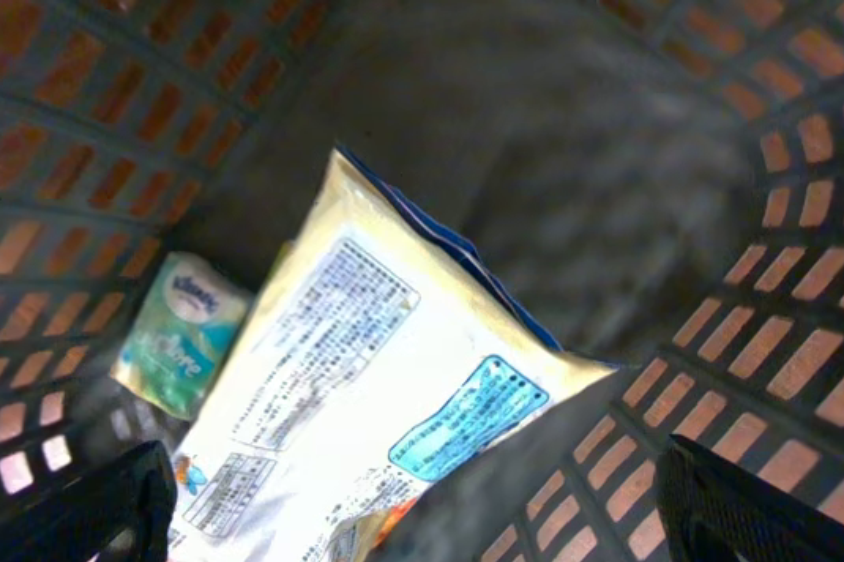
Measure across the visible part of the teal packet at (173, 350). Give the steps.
Real size: about 7.4 cm
Edges: (149, 400), (214, 270)
Apparent size = sqrt((214 - 149)^2 + (400 - 270)^2) = 145 px
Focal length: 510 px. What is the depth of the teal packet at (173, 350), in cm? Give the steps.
Distance = focal length * real size / apparent size = 510 * 7.4 / 145 = 26.0 cm
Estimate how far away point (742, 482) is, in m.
0.078
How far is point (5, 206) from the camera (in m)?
0.179
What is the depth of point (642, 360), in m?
0.250
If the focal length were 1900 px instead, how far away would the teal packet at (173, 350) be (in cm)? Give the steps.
Distance = focal length * real size / apparent size = 1900 * 7.4 / 145 = 97.0 cm
